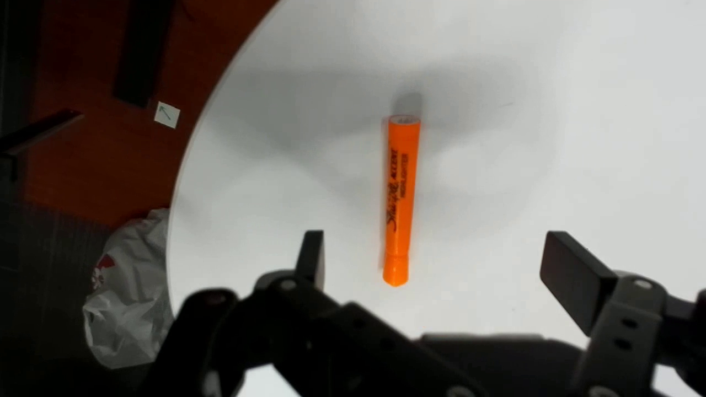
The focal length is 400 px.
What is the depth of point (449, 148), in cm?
24.9
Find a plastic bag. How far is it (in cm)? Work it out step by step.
Location: (132, 298)
Edge pixels: (124, 225), (130, 366)
Span in the image = √((130 - 124)² + (366 - 225)²) = 141 px
Real span ≈ 32.9 cm
Distance from the camera = focal length × real span / span in the image = 400 × 32.9 / 141 = 93.3 cm
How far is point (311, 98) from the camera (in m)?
0.23
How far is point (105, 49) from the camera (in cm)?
85.0
